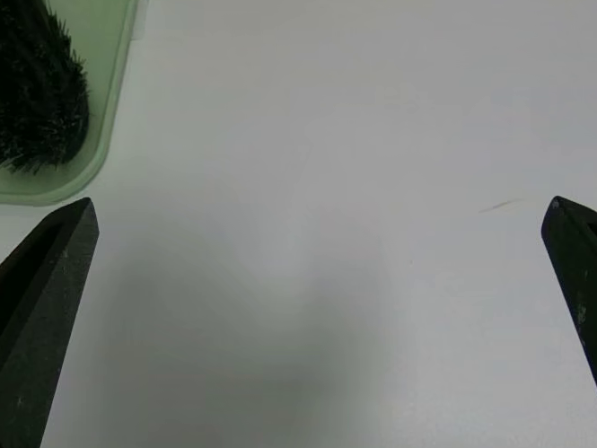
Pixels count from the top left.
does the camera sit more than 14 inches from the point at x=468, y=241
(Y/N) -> N
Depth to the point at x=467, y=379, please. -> 26.0 centimeters
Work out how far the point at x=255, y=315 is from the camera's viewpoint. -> 26.9 centimeters
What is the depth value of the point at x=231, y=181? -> 29.5 centimeters
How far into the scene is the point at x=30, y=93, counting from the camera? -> 23.7 centimeters
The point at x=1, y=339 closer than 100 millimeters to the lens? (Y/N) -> Y
